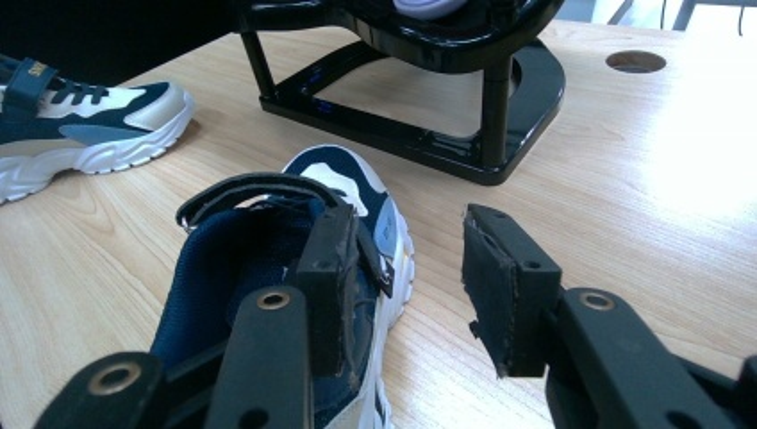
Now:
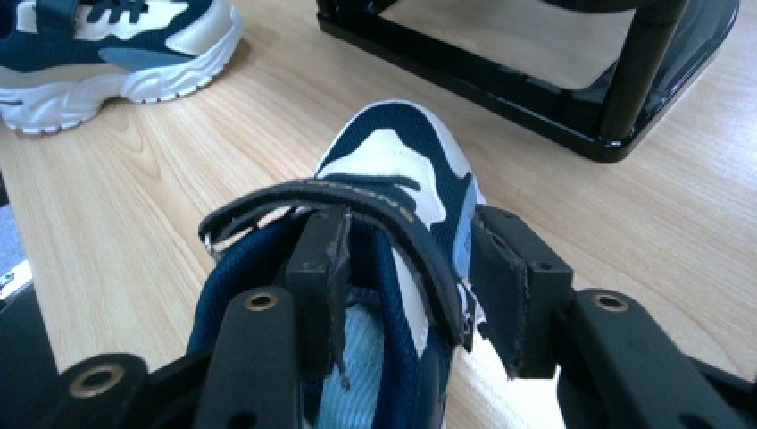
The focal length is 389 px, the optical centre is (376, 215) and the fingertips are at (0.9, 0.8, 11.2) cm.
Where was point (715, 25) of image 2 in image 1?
[551, 93]
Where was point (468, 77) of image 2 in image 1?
[385, 134]
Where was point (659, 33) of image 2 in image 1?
[499, 86]
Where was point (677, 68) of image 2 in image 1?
[529, 119]
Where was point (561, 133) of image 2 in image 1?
[457, 167]
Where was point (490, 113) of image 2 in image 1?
[403, 159]
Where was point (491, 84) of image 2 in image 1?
[402, 138]
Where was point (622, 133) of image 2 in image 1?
[497, 162]
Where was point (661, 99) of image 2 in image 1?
[522, 139]
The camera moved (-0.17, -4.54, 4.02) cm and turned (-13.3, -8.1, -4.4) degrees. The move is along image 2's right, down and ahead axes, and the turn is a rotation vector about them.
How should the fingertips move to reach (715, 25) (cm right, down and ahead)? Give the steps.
In image 1: (551, 93)
Lens distortion: small
Without the rotation = (551, 93) rotated by (13.3, 8.1, 4.4) degrees = (662, -13)
Parallax in x = 662 − 715 = -53 px
Pixels from centre = 662 − 376 = 286 px
Depth = (focal length × move right − pixels from centre × move ahead) / parallax = (389 × (-0.17) − 286 × 4.02) / (-53) = (-66.13 − 1149.72) / (-53) = -1215.85 / (-53) = 22.9 cm
Right of the camera ≈ 20.1 cm
Down from the camera ≈ -11.3 cm
Offset = (right, down, depth) − fingertips = (20.1, -11.3, 22.9) − (0.9, 0.8, 11.2) = (19.2, -12.1, 11.7) cm
Between the fingers? no
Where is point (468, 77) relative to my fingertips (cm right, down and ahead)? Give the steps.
In image 1: (385, 134)
Lens distortion: small
Without the rotation = (385, 134) rotated by (13.3, 8.1, 4.4) degrees = (454, 34)
Parallax in y = 34 − 77 = -43 px
Pixels from centre = 34 − 215 = -181 px
Depth = (focal length × move down − pixels from centre × move ahead) / parallax = (389 × (-4.54) − (-181) × 4.02) / (-43) = (-1766.06 − (-727.62)) / (-43) = -1038.44 / (-43) = 24.1 cm
Right of the camera = (x − centre x) × depth / focal length = (468 − 376) × 24.1 / 389 = 5.7 cm
Down from the camera = (y − centre y) × depth / focal length = (77 − 215) × 24.1 / 389 = -8.5 cm
Offset = (right, down, depth) − fingertips = (5.7, -8.5, 24.1) − (0.9, 0.8, 11.2) = (4.8, -9.3, 12.9) cm
Between the fingers? no
